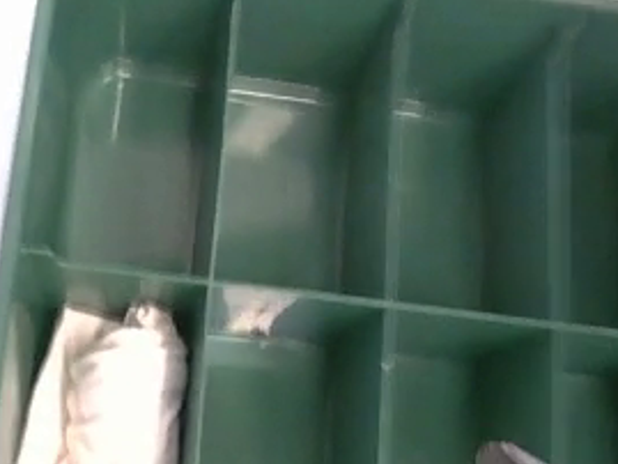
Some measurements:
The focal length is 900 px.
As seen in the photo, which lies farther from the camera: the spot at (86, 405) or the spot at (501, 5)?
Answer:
spot at (501, 5)
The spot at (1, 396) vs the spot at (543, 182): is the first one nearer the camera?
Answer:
yes
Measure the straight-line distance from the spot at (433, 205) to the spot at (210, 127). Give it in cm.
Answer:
10.2
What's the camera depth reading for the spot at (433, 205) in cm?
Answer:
39.0
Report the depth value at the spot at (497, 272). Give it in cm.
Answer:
37.1
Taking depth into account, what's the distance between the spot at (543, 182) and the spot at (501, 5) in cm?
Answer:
6.5
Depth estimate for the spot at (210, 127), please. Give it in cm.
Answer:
35.4
